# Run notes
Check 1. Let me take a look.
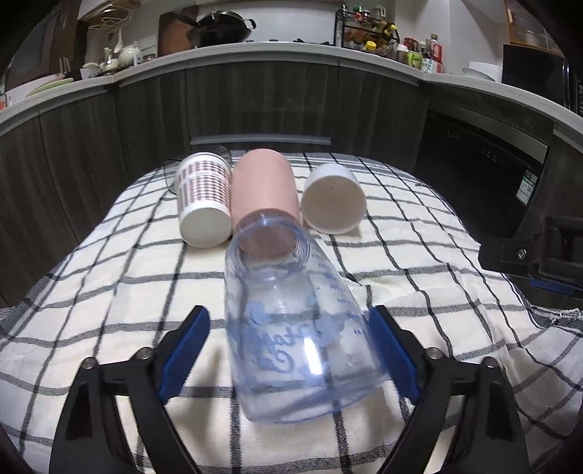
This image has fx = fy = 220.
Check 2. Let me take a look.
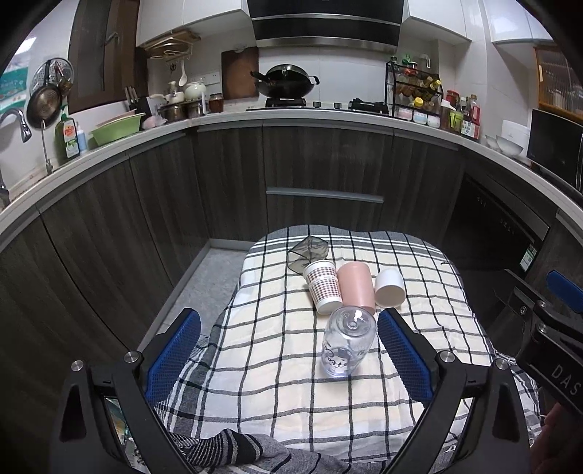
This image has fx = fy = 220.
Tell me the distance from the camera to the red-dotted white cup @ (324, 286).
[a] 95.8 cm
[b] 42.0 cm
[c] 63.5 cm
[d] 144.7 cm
[b]
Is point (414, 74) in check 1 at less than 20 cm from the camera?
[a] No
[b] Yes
[a]
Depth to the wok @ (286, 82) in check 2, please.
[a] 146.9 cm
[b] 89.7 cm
[b]
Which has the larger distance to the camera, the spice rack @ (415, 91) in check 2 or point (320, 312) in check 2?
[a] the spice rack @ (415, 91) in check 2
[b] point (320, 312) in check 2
[a]
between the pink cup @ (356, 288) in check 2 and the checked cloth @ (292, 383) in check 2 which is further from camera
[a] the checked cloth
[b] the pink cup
[b]
